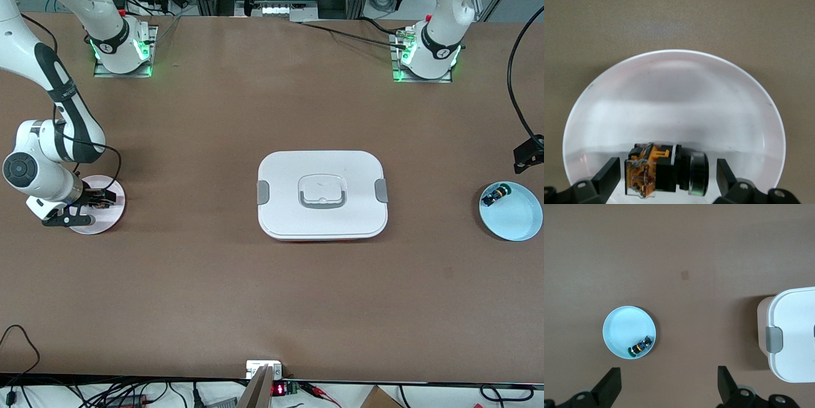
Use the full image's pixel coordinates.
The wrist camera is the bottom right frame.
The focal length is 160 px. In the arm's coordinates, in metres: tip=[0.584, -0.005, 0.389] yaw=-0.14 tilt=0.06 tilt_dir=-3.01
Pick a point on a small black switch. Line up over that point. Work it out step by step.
Small black switch: pixel (640, 345)
Going straight down, the gripper lands at: (684, 313)
Error right in the image ≈ -0.145 m
Error up in the image ≈ -0.097 m
Image right, in the arm's axes = (cos(yaw), sin(yaw)) = (cos(-0.14), sin(-0.14)) = (0.990, -0.140)
Image up, in the arm's axes = (-sin(yaw), cos(yaw)) = (0.140, 0.990)
Move = error right * image right + error up * image up = -0.145 * (0.990, -0.140) + (-0.097) * (0.140, 0.990) = (-0.157, -0.076) m
New position = tip + move = (0.584, -0.005) + (-0.157, -0.076) = (0.427, -0.081) m
Distance to move = sqrt((-0.157)^2 + (-0.076)^2) = 0.174 m
Lined up already (within 0.02 m)? 0.174 >= 0.02, so no
